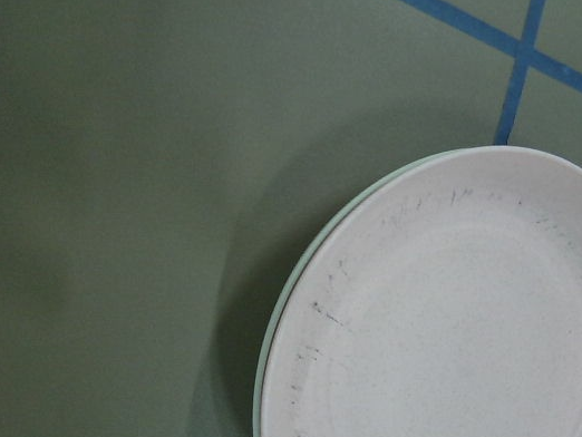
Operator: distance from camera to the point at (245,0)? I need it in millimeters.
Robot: 230 mm.
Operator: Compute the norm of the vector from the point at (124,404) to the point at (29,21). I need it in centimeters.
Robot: 16 cm.
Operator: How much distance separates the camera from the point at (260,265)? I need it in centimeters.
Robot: 24 cm.
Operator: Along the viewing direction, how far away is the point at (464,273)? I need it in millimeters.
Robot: 254 mm.
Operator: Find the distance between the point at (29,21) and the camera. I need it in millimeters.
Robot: 206 mm.
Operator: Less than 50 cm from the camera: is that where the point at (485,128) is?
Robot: Yes.
